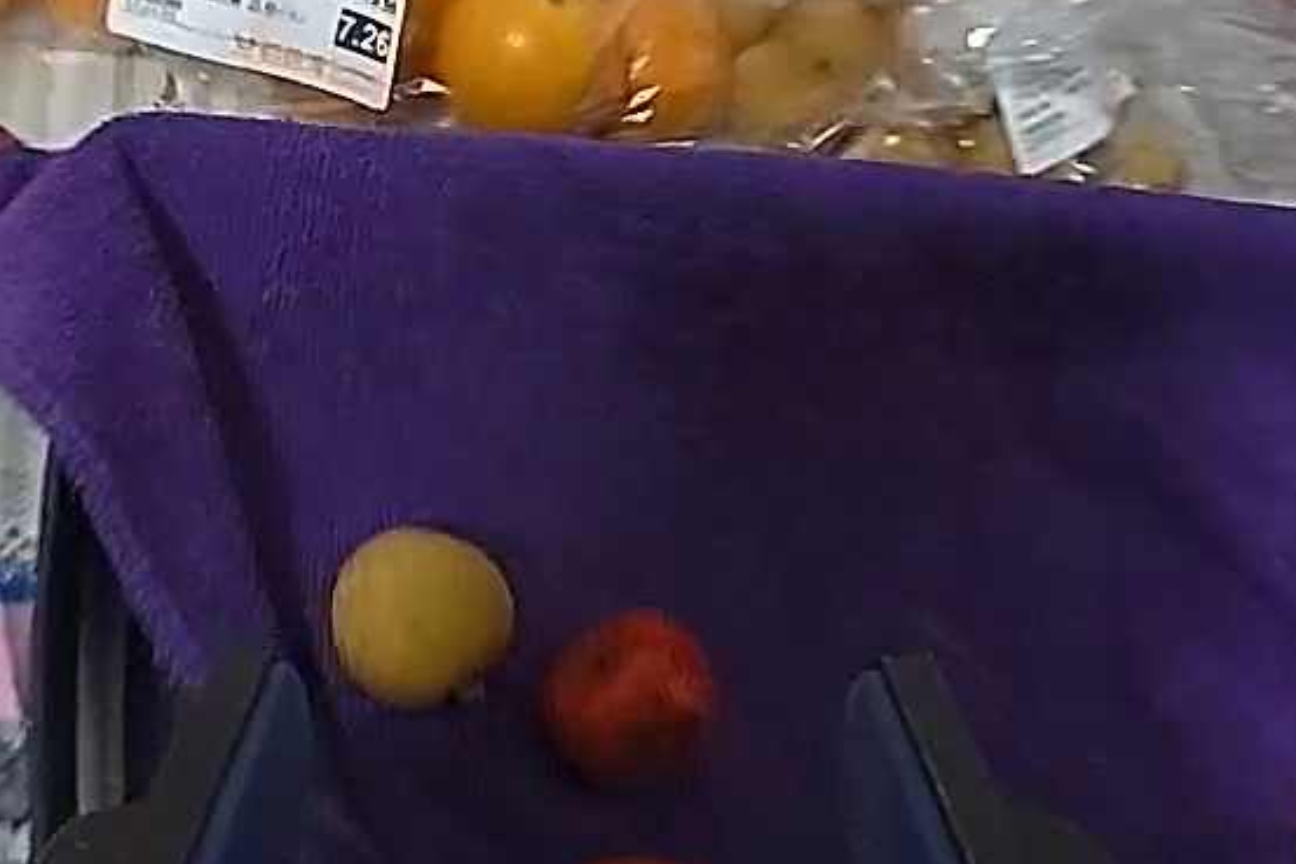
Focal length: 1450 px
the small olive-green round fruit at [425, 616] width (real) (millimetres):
26
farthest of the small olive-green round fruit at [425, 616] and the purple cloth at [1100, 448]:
purple cloth
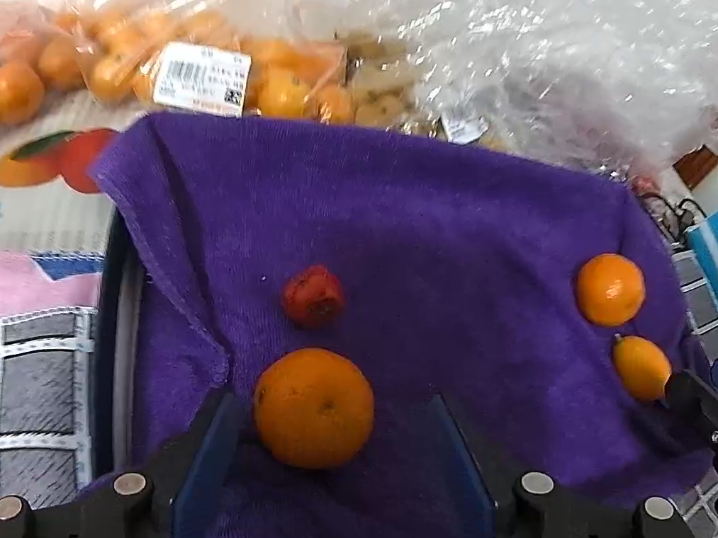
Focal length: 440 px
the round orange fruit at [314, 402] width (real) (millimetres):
40
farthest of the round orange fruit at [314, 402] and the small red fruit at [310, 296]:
small red fruit
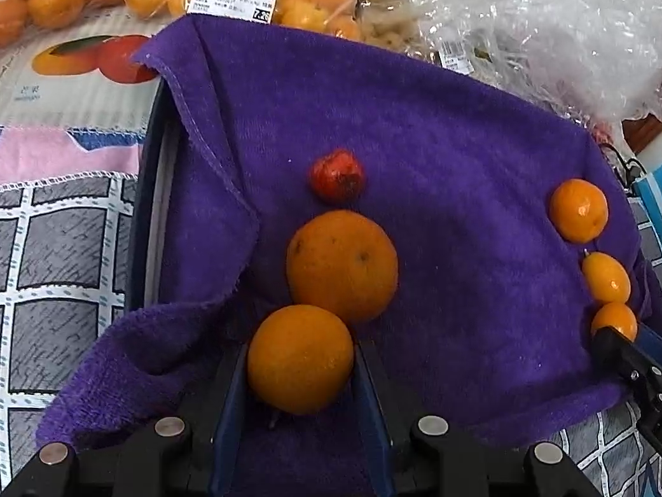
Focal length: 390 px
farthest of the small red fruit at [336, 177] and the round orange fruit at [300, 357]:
small red fruit
